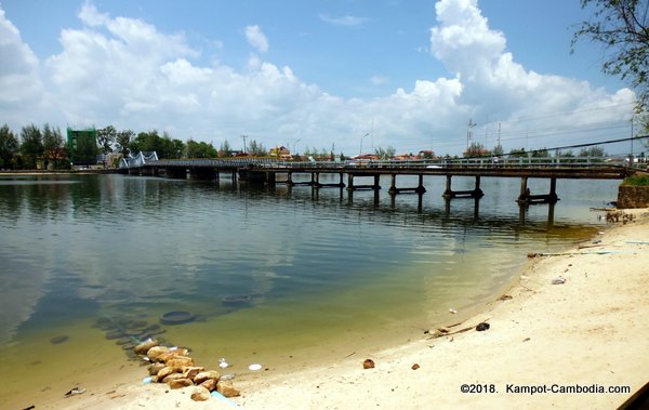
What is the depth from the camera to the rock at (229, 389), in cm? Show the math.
Edges: (219, 380), (236, 397)
True size parallel to the image plane ≈ 36.9 cm
Size in pixels = √((236 - 219)² + (397 - 380)²) = 24 px
Focal length ≈ 420 px
Distance = focal length × true size / size in pixels = 420 × 36.9 / 24 = 645.8 cm
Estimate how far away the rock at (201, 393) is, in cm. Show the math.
Edges: (190, 393), (210, 393)
True size parallel to the image plane ≈ 28.8 cm
Size in pixels = 210 - 190 = 20 px
Distance = focal length × true size / size in pixels = 420 × 28.8 / 20 = 604.8 cm
